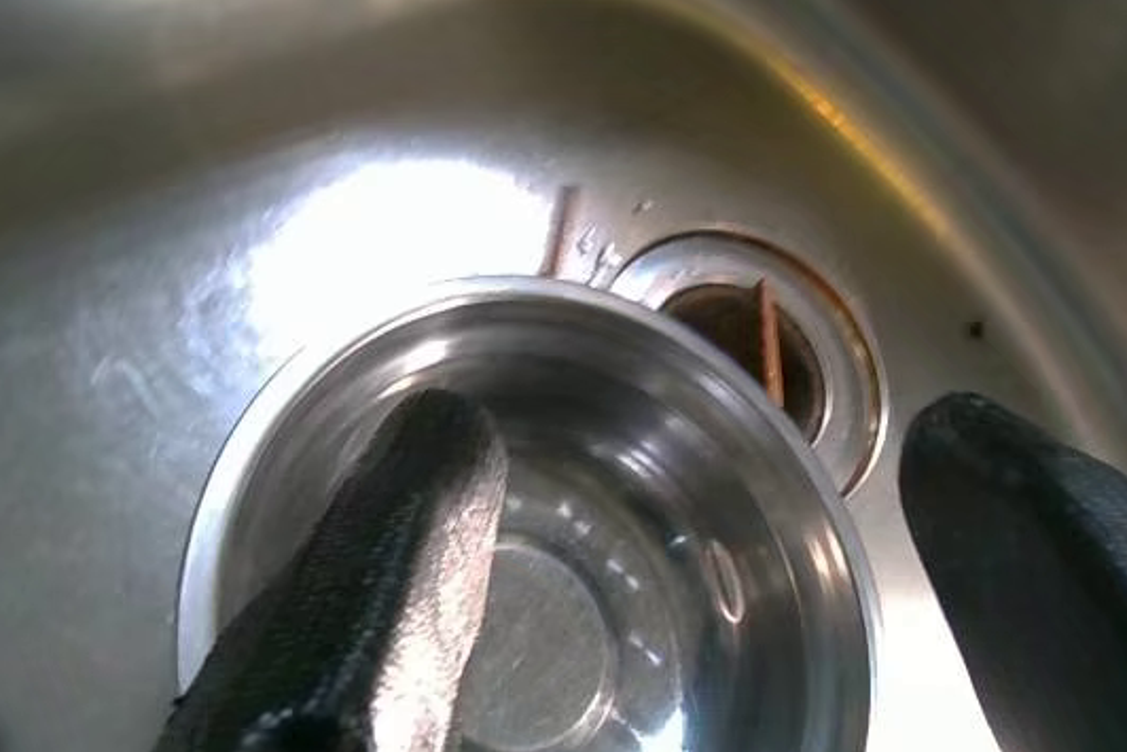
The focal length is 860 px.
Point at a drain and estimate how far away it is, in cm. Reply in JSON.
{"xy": [738, 291], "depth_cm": 29.3}
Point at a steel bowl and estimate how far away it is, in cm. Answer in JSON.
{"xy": [666, 695], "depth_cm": 21.8}
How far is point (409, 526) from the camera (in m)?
0.071
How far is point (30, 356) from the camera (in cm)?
20.3
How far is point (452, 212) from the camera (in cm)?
26.0
